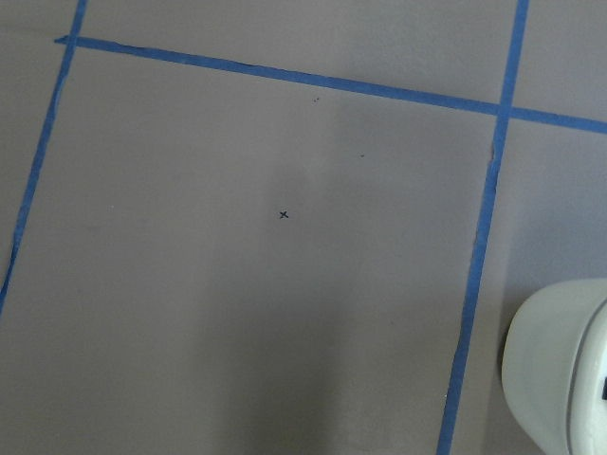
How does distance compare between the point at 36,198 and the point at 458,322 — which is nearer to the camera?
the point at 458,322

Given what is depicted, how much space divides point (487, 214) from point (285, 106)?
198mm

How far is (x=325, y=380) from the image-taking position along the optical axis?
0.364 m

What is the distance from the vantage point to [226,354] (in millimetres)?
374

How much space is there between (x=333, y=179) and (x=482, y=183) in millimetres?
125

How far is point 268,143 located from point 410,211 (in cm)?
13.7

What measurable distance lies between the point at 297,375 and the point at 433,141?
0.230 metres

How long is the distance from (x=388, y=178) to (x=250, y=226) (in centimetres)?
12.6

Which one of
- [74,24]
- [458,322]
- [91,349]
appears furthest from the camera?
[74,24]

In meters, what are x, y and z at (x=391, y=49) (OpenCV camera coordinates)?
(0.077, -0.157, 0.389)

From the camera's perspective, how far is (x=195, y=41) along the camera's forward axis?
1.334ft

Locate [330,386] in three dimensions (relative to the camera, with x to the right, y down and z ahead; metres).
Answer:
(0.021, 0.133, 0.364)

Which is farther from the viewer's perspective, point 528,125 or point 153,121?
point 153,121

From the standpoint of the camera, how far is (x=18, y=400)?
0.385 meters

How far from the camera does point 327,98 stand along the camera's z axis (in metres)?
0.390

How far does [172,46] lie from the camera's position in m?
0.408

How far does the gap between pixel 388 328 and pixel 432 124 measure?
7.01 inches

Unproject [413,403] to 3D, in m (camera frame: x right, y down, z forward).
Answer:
(0.088, 0.144, 0.356)

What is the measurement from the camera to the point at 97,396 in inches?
14.93

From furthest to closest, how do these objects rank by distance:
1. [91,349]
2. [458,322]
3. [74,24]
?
[74,24]
[91,349]
[458,322]

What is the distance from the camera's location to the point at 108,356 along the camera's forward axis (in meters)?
0.382

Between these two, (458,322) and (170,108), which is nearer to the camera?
(458,322)

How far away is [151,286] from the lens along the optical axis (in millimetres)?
386
